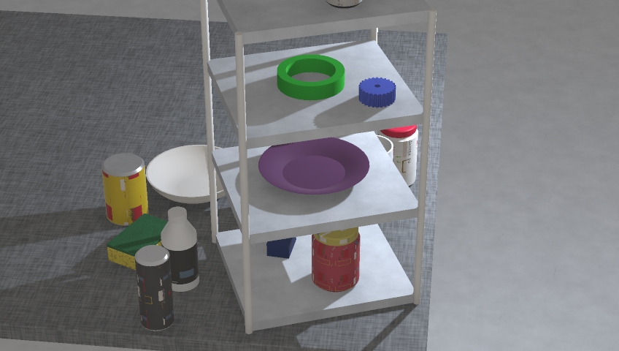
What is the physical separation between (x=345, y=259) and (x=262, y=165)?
0.656ft

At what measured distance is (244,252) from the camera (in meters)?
1.937

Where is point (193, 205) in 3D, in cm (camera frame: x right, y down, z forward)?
(-20.8, 5.5, 232.5)

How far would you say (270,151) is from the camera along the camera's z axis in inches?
82.52

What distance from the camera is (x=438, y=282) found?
333.4 cm

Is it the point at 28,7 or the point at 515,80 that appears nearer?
the point at 515,80

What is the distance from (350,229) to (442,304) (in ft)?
4.156

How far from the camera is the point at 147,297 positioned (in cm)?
198.8

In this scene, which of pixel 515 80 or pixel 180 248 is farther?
pixel 515 80

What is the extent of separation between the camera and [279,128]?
6.112 feet

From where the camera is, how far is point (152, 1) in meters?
4.784

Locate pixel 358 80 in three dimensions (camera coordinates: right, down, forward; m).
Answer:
(0.075, -0.145, 1.984)

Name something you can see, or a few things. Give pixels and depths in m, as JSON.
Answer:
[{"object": "jar", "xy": [336, 259], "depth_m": 2.040}, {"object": "plate", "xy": [314, 166], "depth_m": 2.082}]

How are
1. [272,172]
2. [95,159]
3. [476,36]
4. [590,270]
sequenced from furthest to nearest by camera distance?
1. [476,36]
2. [590,270]
3. [95,159]
4. [272,172]

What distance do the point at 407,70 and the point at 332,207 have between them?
0.837m

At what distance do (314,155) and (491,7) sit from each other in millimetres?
2765

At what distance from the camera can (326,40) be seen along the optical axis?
2882mm

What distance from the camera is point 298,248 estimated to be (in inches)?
85.99
